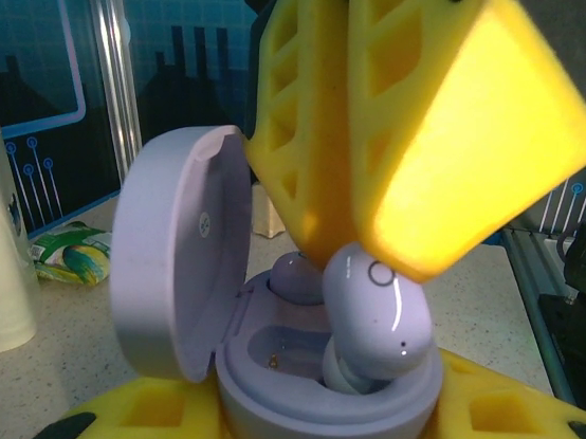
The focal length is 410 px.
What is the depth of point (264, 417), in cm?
6.6
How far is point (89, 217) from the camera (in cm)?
69.5
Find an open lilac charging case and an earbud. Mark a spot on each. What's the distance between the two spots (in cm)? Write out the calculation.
Open lilac charging case: pixel (303, 421), depth ≈ 6.5 cm
Earbud: pixel (371, 325), depth ≈ 5.7 cm
Gap in the image plane ≈ 2.0 cm
Depth gap = 6.5 - 5.7 = 0.8 cm
Total distance = sqrt(gap in the image plane^2 + depth gap^2) = sqrt(2.0^2 + 0.8^2) = 2.2 cm
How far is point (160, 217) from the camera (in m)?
0.062
